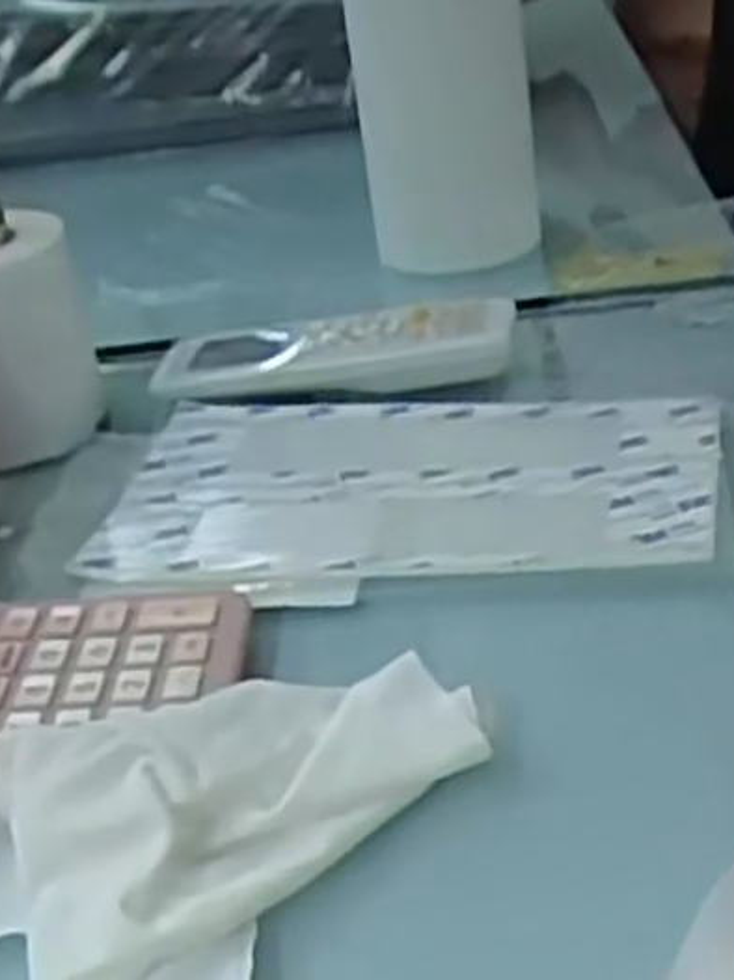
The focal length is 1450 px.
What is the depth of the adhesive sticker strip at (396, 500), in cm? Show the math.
Edges: (120, 497), (722, 484)
Real size ≈ 23.1 cm
Size in pixels = sqrt((722 - 120)^2 + (497 - 484)^2) = 602 px
Distance = focal length * real size / size in pixels = 1450 * 23.1 / 602 = 55.6 cm
